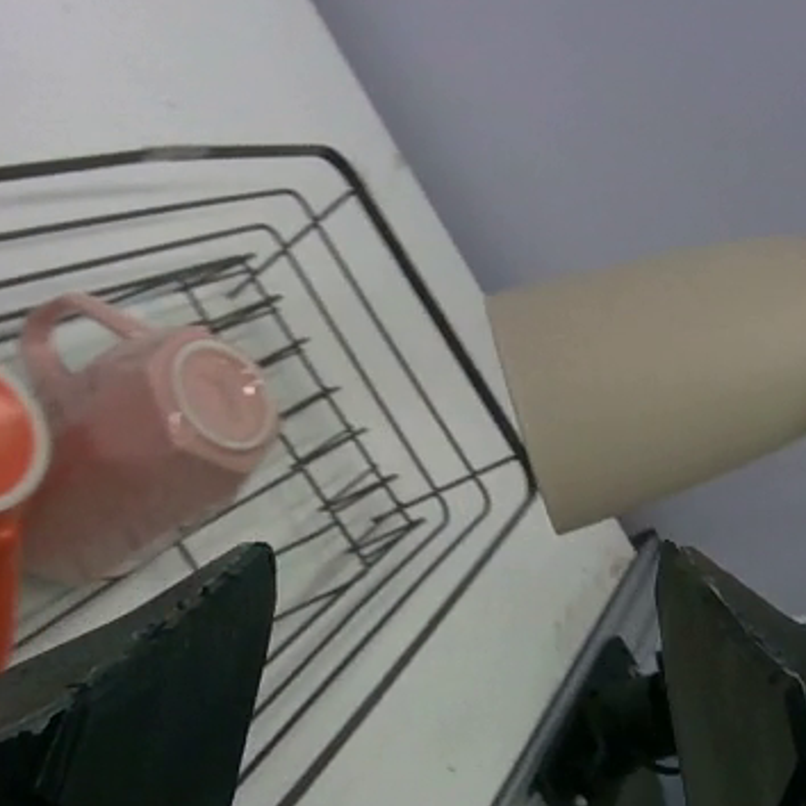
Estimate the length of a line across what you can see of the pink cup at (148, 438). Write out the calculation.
Real size ≈ 9.3 cm
Edge pixels: (148, 325), (150, 553)
Size in the image = √((150 − 148)² + (553 − 325)²) = 228 px
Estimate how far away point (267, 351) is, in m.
0.588
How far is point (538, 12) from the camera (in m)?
0.832
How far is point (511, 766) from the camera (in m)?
0.606
